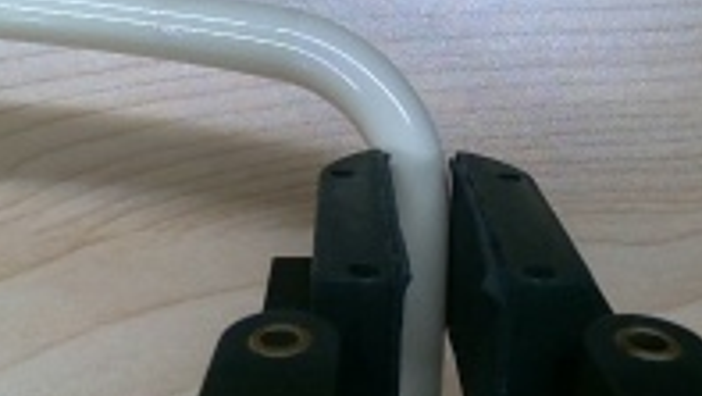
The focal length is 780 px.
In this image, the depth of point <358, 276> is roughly 8.0 centimeters.
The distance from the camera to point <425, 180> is 11.2 centimeters.
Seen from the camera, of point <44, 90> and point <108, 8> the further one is point <44, 90>.
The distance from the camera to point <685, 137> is 15.6 centimeters.
